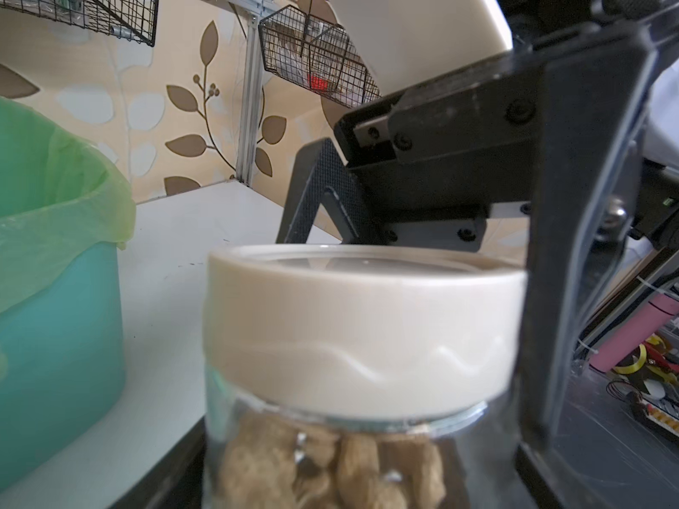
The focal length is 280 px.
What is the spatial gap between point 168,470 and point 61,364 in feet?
0.867

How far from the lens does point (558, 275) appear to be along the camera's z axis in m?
0.063

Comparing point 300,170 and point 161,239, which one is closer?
point 300,170

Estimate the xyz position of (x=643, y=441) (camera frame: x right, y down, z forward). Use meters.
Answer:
(0.585, 0.338, 0.501)

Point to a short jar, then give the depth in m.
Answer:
(237, 435), 0.058 m

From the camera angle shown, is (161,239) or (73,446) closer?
(73,446)

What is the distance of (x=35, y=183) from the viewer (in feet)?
0.963

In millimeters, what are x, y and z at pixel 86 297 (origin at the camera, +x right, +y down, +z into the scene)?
(-197, 32, 238)

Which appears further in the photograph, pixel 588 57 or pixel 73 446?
pixel 73 446

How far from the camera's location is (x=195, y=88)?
26.49 inches

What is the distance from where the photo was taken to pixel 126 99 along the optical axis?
57.0 cm

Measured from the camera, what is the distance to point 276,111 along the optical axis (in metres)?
0.810

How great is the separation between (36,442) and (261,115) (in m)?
0.778

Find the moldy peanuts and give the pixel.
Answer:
(329,468)

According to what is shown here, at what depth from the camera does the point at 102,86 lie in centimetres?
53.0

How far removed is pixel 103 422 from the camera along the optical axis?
33.1 centimetres

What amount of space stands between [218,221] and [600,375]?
3.139 feet

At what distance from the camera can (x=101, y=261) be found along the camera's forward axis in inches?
9.45

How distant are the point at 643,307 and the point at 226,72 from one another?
107.4 centimetres
